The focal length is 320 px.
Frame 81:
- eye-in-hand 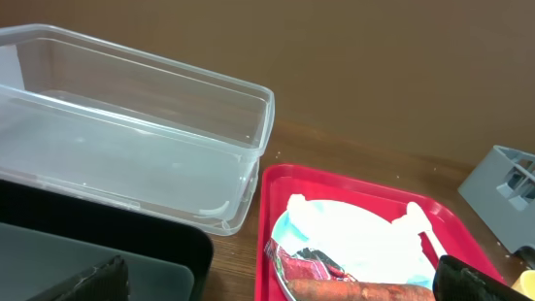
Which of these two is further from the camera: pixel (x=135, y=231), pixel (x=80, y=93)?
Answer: pixel (x=80, y=93)
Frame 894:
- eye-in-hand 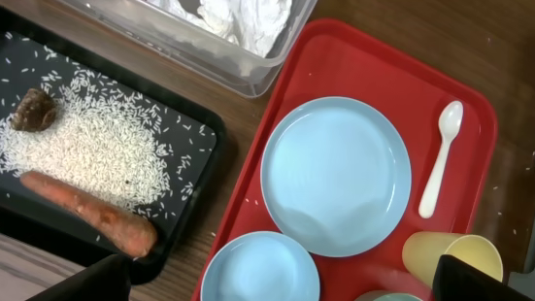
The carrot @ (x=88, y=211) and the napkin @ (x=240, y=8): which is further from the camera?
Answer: the napkin
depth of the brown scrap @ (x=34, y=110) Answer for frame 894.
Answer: ~30.9 centimeters
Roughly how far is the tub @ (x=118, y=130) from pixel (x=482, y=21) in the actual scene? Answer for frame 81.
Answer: ~57.8 centimeters
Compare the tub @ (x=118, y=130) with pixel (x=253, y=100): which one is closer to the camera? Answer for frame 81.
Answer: the tub @ (x=118, y=130)
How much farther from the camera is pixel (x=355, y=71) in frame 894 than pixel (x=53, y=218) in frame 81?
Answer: 12.9 centimeters
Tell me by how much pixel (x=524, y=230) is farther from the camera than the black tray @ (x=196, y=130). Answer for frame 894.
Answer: ~5.8 centimeters
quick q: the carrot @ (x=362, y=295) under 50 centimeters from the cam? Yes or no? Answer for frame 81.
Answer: yes
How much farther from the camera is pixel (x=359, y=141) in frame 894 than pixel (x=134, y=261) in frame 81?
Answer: 11.2 centimeters
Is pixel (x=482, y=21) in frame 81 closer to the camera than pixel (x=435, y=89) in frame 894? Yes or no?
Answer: no
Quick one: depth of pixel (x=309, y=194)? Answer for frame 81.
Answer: ~42.3 centimeters
